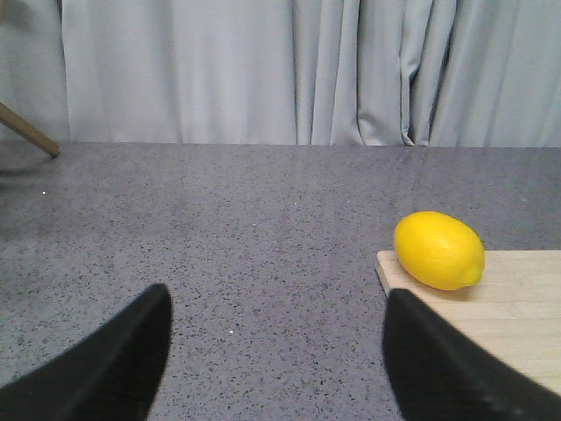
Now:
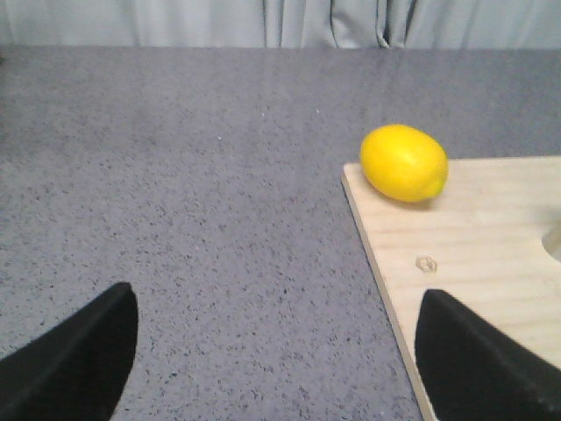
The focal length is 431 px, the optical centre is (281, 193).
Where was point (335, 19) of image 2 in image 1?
[361, 120]
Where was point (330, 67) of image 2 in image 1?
[358, 162]
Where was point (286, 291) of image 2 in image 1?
[322, 382]
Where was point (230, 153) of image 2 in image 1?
[264, 238]
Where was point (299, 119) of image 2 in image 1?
[330, 209]
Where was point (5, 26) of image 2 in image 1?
[64, 124]
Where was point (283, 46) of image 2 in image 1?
[313, 143]
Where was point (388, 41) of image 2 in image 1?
[413, 140]
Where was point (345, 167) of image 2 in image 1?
[379, 254]
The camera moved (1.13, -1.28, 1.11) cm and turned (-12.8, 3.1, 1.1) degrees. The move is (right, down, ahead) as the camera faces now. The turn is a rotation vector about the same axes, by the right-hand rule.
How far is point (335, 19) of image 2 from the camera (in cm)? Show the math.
Same point in image 1: (361, 120)
Lens distortion: small
With the camera's turn undone = (361, 120) rotated by (12.8, -3.1, -1.1) degrees = (339, 15)
Disparity in x = 339 − 335 = 4 px, too small to triangulate
Depth ≈ 70.6 cm
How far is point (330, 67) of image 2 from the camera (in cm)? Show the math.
Same point in image 1: (358, 162)
Lens distortion: small
With the camera's turn undone = (358, 162) rotated by (12.8, -3.1, -1.1) degrees = (335, 61)
Disparity in y = 61 − 67 = -6 px, too small to triangulate
Depth ≈ 66.5 cm
